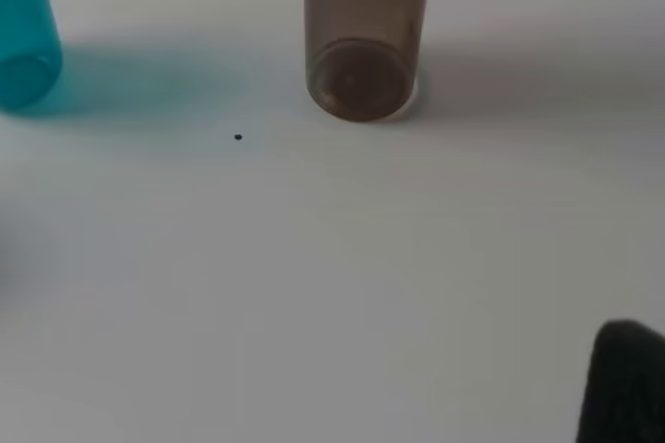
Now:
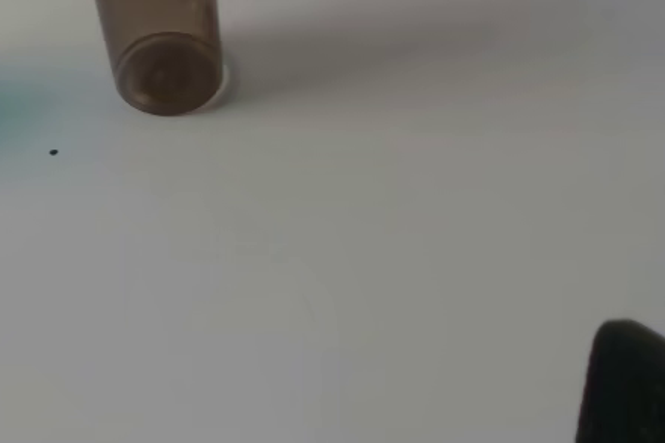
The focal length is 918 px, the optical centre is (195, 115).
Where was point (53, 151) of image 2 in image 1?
[236, 137]
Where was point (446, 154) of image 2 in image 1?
[631, 214]
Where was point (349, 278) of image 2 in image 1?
[508, 319]
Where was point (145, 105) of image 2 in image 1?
[331, 106]
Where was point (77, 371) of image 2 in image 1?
[233, 349]
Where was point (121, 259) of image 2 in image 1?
[287, 253]
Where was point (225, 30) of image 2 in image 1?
[424, 45]
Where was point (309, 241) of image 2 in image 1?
[473, 273]
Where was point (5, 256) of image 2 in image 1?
[181, 227]
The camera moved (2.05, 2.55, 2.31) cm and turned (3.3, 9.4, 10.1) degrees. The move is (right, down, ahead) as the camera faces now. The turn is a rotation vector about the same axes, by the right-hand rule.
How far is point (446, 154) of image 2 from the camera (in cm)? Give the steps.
In image 1: (631, 214)
Lens distortion: small
Corrected for the turn = (631, 214) rotated by (-3.3, -9.4, -10.1) degrees = (475, 199)
Disparity in y = 199 − 154 = 45 px
Pixels from centre = 199 − 115 = 84 px
Depth = (focal length × move down − pixels from centre × move ahead) ÷ disparity = (918 × 2.55 − 84 × 2.31) ÷ 45 = (2340.9 − 194.04) ÷ 45 = 2146.86 ÷ 45 = 47.7 cm
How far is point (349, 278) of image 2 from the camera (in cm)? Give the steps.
In image 1: (508, 319)
Lens distortion: small
Corrected for the turn = (508, 319) rotated by (-3.3, -9.4, -10.1) degrees = (385, 321)
Disparity in y = 321 − 278 = 43 px
Pixels from centre = 321 − 115 = 206 px
Depth = (focal length × move down − pixels from centre × move ahead) ÷ disparity = (918 × 2.55 − 206 × 2.31) ÷ 43 = (2340.9 − 475.86) ÷ 43 = 1865.04 ÷ 43 = 43.4 cm
